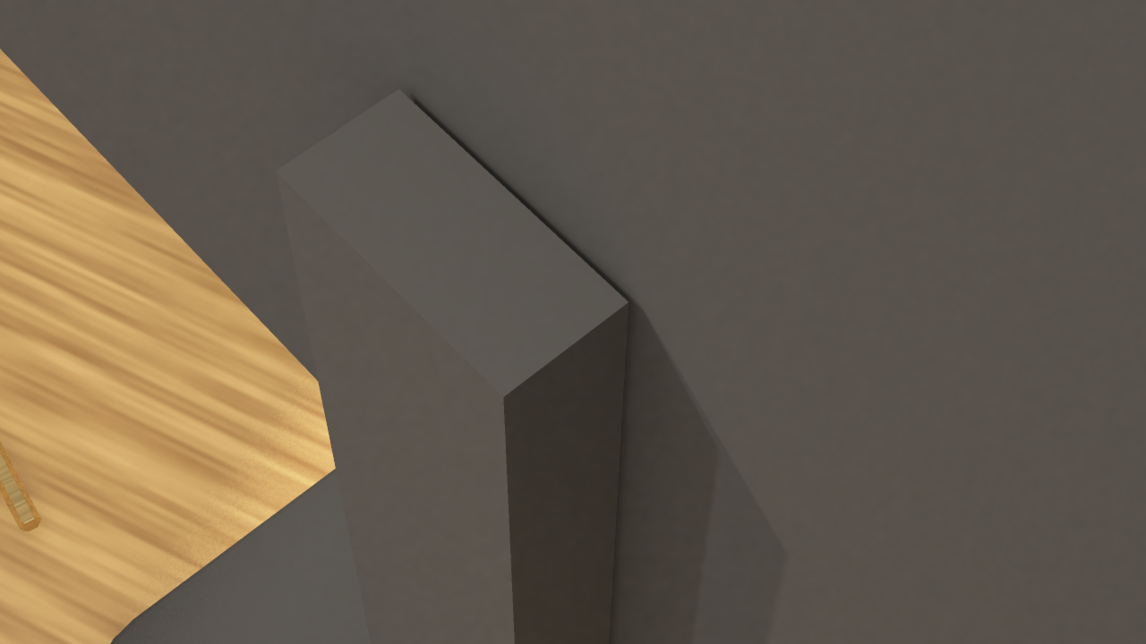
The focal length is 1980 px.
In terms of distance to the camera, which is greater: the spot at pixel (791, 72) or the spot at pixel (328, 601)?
The spot at pixel (328, 601)
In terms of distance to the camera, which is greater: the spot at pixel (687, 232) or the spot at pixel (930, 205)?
The spot at pixel (687, 232)
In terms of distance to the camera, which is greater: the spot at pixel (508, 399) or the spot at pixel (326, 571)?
The spot at pixel (326, 571)
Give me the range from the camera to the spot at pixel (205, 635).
Approximately 22.0 inches
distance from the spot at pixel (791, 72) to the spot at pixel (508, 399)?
Approximately 3.3 inches
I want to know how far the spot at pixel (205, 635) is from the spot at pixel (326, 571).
Approximately 1.5 inches
